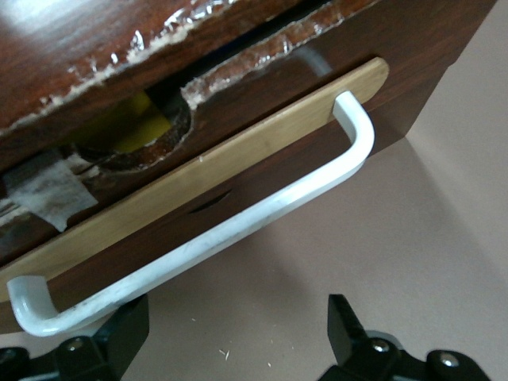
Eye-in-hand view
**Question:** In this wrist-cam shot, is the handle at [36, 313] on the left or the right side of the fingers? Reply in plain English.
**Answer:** The handle at [36, 313]? left.

